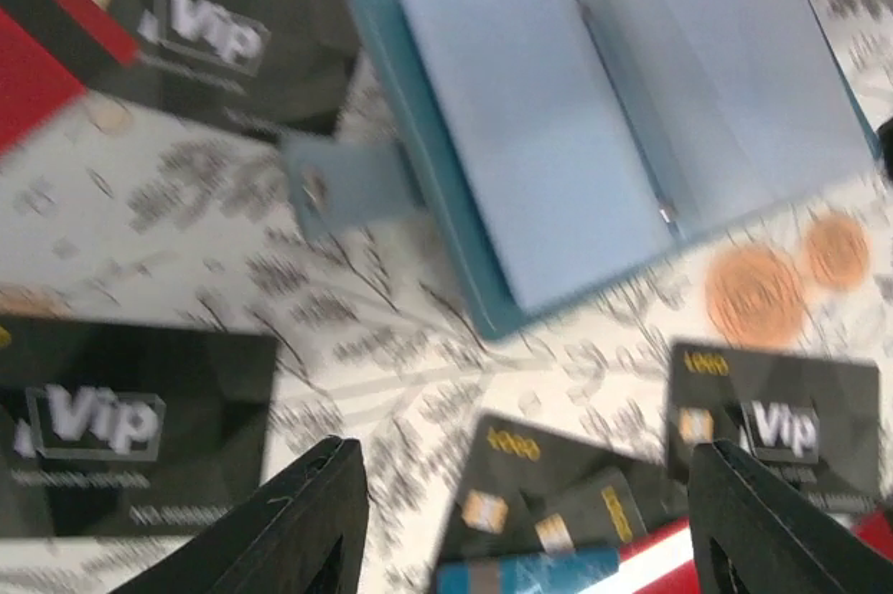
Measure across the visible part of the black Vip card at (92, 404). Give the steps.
True size ~ 5.2 cm
Edges: (92, 323), (92, 535)
Size in the image = 535 - 323 = 212 px
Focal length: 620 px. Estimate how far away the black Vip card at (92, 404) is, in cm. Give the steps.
Depth = focal length * true size / size in the image = 620 * 5.2 / 212 = 15.2 cm
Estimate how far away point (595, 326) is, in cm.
19.7
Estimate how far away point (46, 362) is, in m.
0.155
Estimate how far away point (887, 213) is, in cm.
23.7
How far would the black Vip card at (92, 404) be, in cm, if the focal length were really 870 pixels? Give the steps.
Depth = focal length * true size / size in the image = 870 * 5.2 / 212 = 21.3 cm
